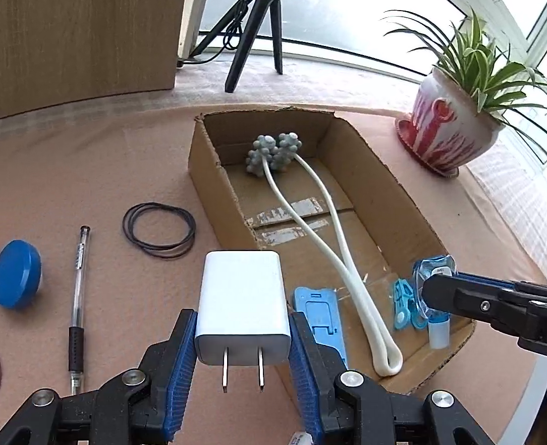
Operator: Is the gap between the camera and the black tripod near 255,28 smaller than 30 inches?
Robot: Yes.
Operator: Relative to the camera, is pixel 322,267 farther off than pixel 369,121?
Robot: No.
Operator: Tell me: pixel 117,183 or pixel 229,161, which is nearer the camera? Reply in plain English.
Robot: Comparing pixel 117,183 with pixel 229,161, the nearer to the camera is pixel 117,183.
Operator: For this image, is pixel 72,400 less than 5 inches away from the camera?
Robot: Yes.
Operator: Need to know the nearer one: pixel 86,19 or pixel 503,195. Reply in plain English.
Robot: In the depth comparison of pixel 86,19 and pixel 503,195, the closer one is pixel 86,19.
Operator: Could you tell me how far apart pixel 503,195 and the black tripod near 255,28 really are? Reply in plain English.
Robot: As the crow flies, pixel 503,195 to the black tripod near 255,28 is 25.7 inches.
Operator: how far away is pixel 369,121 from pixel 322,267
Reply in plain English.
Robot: The vector from pixel 322,267 to pixel 369,121 has a length of 13.2 inches.
